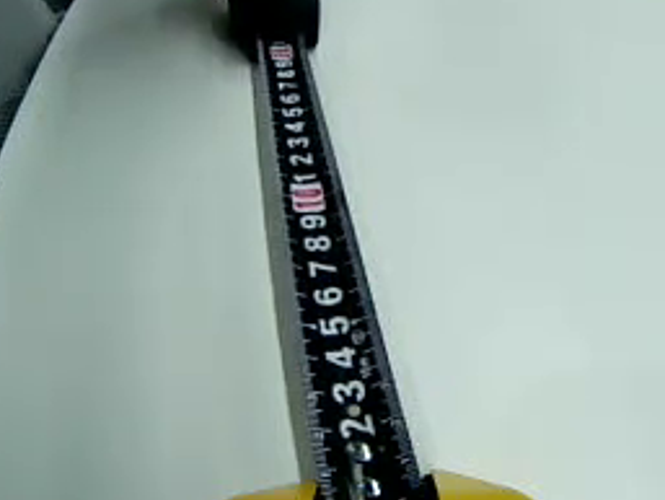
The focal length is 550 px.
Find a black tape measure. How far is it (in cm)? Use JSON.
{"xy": [368, 475], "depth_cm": 11.6}
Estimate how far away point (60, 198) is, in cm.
20.8
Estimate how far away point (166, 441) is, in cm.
13.8
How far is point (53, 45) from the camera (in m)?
0.31
